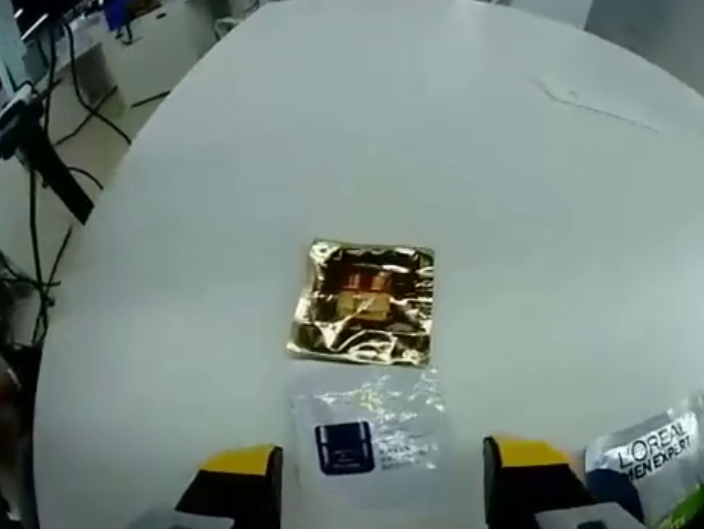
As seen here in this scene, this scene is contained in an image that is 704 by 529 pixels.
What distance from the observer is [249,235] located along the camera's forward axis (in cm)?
18.0

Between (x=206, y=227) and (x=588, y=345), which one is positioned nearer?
(x=588, y=345)

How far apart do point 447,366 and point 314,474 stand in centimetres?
7.5

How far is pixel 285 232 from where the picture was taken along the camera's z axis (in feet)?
0.59

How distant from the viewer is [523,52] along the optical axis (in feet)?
1.11

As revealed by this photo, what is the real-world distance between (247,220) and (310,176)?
0.05 m

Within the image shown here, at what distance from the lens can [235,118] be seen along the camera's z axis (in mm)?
256

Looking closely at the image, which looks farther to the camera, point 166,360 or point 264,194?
point 264,194

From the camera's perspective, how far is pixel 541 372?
4.94 inches

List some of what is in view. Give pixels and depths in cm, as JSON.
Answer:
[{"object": "large white table", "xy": [500, 127], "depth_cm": 22.6}]

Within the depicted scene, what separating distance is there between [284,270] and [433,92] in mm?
213

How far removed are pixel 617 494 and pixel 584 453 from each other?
0.108 ft

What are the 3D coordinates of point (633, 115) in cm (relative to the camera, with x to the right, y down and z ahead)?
(35.7, -21.2, 26.6)

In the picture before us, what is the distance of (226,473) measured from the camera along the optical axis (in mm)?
78

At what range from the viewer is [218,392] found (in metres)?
0.13

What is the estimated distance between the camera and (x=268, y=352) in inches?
5.63

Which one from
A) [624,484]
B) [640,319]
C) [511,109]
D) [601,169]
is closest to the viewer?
[624,484]

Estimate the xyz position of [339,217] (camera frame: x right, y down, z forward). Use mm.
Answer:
(-8, -27, 182)
